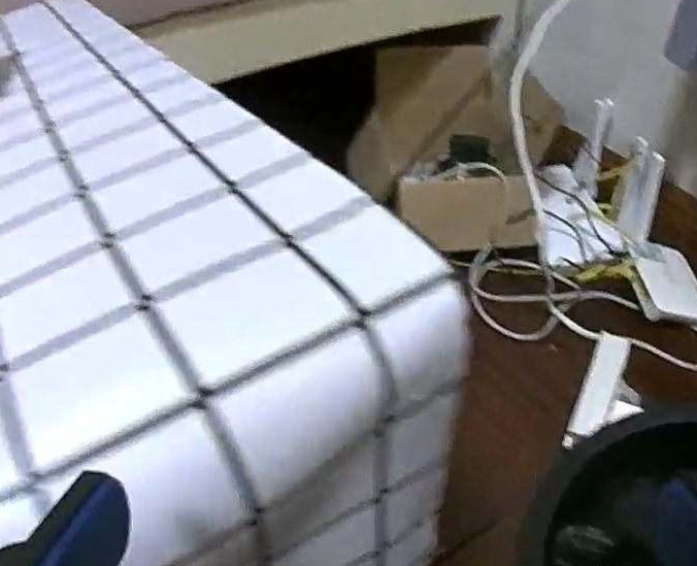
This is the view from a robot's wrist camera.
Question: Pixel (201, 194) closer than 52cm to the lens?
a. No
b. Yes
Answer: b. Yes

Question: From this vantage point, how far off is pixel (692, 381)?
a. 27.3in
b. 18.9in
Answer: a. 27.3in

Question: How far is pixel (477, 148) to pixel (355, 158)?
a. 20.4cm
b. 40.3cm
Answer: a. 20.4cm

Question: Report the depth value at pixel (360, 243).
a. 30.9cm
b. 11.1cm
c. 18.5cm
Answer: c. 18.5cm

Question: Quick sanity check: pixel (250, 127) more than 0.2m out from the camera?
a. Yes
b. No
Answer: a. Yes

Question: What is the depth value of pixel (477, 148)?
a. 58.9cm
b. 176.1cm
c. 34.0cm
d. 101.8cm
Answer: d. 101.8cm

